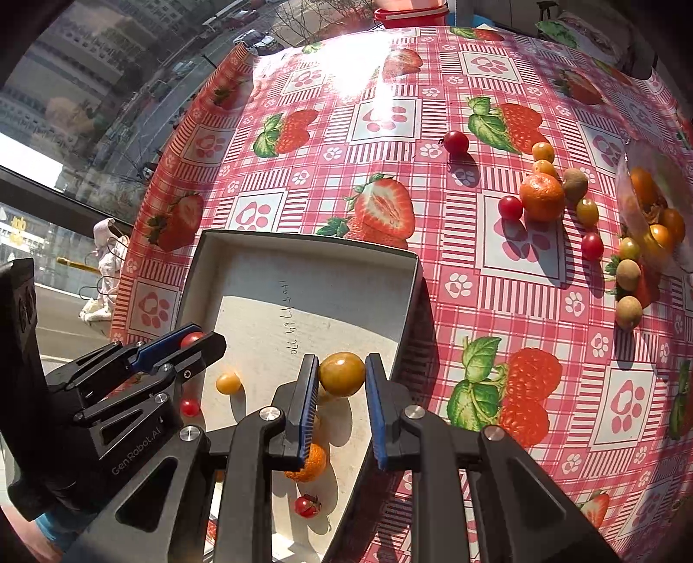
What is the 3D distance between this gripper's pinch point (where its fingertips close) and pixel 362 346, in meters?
0.061

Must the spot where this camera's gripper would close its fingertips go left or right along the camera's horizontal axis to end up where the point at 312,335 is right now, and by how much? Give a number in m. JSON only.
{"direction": "left", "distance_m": 0.022}

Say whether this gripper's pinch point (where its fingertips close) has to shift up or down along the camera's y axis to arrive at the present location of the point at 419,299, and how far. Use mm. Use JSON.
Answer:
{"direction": "up", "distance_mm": 34}

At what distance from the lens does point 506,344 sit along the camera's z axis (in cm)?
15.5

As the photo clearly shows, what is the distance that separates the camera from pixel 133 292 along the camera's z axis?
0.259 metres

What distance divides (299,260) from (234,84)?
371 millimetres

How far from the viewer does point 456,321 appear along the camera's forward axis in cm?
17.2

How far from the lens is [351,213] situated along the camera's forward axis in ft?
0.713

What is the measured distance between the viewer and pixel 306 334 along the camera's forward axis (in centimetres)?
20.6

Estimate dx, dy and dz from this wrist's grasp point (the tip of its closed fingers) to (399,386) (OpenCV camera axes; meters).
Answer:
(0.021, -0.002, -0.034)

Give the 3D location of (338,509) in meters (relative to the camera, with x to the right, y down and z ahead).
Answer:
(-0.001, 0.177, 0.170)

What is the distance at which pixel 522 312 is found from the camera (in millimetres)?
155

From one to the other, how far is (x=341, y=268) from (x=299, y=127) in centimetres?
19.2

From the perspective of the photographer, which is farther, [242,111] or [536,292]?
[242,111]

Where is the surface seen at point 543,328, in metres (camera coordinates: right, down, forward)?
(0.143, 0.023, 0.147)

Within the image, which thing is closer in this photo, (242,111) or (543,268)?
(543,268)

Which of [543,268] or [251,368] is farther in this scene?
[251,368]

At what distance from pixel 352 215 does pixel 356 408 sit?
0.153m

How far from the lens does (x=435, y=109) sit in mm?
208

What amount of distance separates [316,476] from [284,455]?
0.426ft

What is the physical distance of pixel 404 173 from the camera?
0.207 meters

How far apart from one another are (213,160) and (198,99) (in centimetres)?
11.4

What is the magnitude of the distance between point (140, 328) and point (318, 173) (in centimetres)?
28.4

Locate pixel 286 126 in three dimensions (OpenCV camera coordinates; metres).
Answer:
(-0.066, -0.208, 0.275)

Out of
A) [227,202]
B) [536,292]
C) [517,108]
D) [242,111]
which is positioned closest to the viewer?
[536,292]

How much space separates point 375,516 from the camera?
0.524 ft

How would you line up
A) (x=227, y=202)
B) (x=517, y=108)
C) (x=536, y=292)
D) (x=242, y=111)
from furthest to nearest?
(x=242, y=111) > (x=227, y=202) > (x=517, y=108) > (x=536, y=292)
